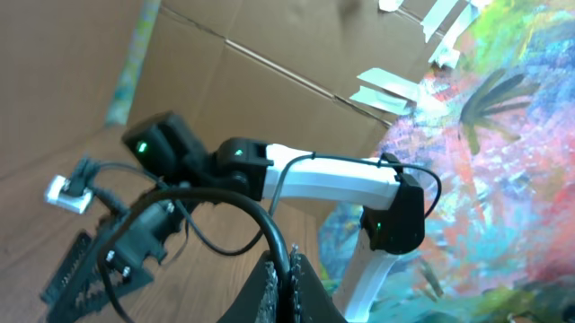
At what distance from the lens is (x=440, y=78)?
0.92 metres

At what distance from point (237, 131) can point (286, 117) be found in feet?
0.58

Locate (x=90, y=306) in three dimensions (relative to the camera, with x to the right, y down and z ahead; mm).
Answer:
(-174, 127, 253)

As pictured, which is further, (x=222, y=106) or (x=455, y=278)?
(x=455, y=278)

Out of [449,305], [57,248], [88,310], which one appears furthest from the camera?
[449,305]

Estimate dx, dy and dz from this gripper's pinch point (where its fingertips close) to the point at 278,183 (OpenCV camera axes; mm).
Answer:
(-11, -6, 275)

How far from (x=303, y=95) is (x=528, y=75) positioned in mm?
713

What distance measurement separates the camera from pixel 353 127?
994 mm

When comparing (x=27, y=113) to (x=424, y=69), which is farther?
(x=424, y=69)

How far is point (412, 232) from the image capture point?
0.42m

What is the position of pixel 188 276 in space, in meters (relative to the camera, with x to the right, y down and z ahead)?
(-0.224, 0.257, 0.649)

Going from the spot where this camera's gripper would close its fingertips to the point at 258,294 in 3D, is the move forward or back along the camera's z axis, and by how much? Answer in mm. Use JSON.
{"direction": "back", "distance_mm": 30}

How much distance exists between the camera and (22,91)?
1.870 ft

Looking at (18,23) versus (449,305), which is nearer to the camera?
(18,23)

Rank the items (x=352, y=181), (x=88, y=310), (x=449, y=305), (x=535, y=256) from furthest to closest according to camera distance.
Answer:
(x=449, y=305)
(x=535, y=256)
(x=352, y=181)
(x=88, y=310)

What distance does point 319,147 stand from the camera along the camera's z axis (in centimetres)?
102.6

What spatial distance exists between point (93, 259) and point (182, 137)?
15.3cm

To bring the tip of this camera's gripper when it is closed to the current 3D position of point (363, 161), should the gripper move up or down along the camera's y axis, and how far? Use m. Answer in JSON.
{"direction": "up", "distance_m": 0.035}

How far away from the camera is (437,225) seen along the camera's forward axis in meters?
1.16

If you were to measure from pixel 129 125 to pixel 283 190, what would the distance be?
2.818 ft

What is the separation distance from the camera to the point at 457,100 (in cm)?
95.1

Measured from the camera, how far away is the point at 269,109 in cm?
97.7

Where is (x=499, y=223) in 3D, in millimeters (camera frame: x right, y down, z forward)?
(839, 246, 1148)

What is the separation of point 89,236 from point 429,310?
4.876 ft

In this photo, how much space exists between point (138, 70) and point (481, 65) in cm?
108.7

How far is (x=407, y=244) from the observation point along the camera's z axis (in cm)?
42.4

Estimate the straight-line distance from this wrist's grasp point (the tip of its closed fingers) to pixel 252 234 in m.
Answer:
0.81
